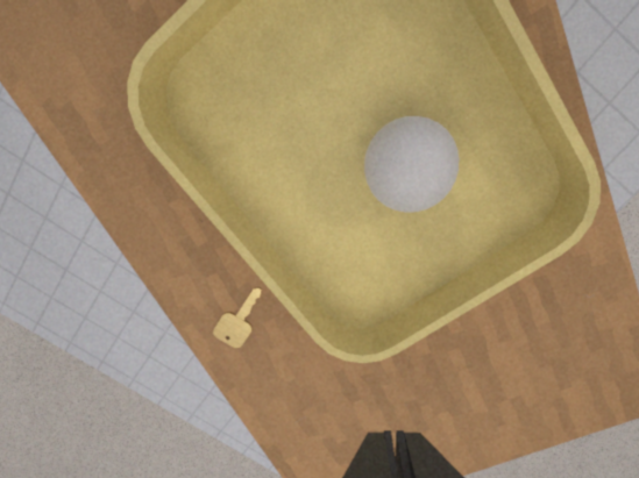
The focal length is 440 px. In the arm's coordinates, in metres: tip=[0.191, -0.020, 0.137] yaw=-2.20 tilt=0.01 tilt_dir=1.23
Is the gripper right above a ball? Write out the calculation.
Ball: at (411, 164)
Where the gripper would land: (364, 211)
Error right in the image ≈ 0.024 m
Error up in the image ≈ 0.040 m
Image right, in the arm's axes = (cos(yaw), sin(yaw)) = (cos(-2.20), sin(-2.20)) = (-0.589, -0.808)
Image up, in the arm's axes = (-sin(yaw), cos(yaw)) = (0.808, -0.589)
Move = error right × image right + error up × image up = 0.024 × (-0.589, -0.808) + 0.040 × (0.808, -0.589) = (0.018, -0.043) m
New position = tip + move = (0.191, -0.020) + (0.018, -0.043) = (0.209, -0.063) m
Length of the move = √(0.018² + (-0.043)²) = 0.047 m
Lined up (within 0.02 m)? 0.047 ≥ 0.02, so no
